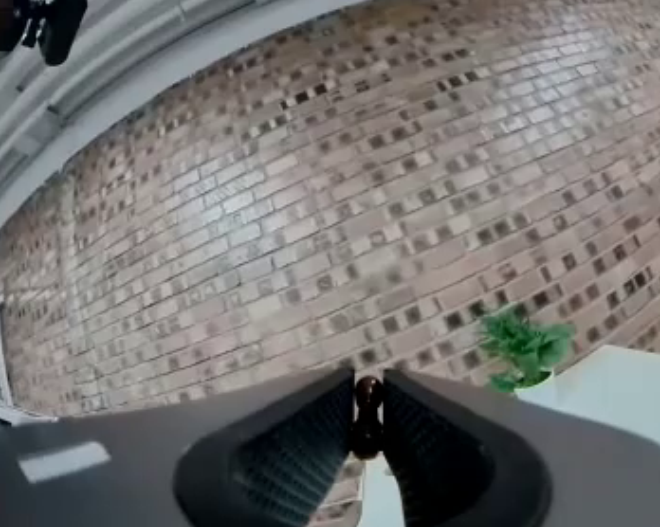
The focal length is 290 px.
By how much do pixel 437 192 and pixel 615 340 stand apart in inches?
29.27

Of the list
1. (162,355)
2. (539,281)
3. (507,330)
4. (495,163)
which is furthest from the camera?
(162,355)

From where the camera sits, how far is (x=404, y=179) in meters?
0.827

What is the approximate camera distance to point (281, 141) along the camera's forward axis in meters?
0.936

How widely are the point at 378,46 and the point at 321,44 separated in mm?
234

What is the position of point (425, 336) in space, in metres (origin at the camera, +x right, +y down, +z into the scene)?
(0.262, 0.208, 0.763)

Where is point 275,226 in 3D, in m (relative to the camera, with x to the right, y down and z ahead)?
(-0.171, -0.115, 0.899)

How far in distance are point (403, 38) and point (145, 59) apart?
129.2 cm

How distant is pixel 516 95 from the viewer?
0.769 meters

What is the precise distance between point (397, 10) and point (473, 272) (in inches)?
44.16

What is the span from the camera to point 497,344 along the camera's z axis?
625mm

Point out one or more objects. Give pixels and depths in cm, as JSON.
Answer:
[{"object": "spoon", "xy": [366, 419], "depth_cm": 10.6}]

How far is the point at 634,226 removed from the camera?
63.0 cm

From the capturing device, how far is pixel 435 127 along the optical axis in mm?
823

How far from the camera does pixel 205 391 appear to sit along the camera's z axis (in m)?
0.887

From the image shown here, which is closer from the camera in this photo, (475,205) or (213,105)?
(475,205)

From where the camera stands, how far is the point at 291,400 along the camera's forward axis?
81 mm

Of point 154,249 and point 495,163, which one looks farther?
point 154,249
